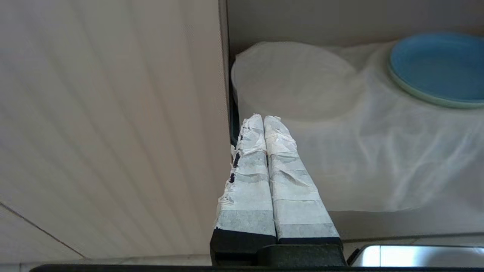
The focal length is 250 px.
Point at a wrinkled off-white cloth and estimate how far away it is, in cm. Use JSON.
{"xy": [388, 146], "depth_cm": 39.6}
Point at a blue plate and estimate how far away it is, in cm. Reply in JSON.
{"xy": [436, 65], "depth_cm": 47.7}
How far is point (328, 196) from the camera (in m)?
0.464
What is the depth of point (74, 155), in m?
0.339
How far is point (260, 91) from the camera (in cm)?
43.4
